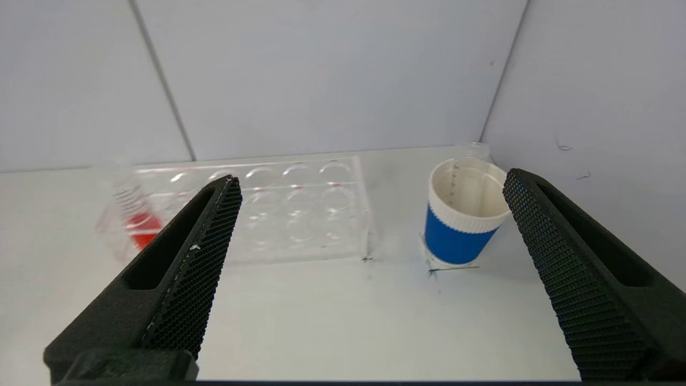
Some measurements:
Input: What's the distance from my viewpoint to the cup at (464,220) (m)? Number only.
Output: 0.292
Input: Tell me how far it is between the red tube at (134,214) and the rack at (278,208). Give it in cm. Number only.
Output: 12.7
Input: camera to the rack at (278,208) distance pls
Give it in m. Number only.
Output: 0.355
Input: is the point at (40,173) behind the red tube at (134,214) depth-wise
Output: yes
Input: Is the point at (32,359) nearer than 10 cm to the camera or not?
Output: no
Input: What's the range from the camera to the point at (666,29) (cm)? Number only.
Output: 23.5
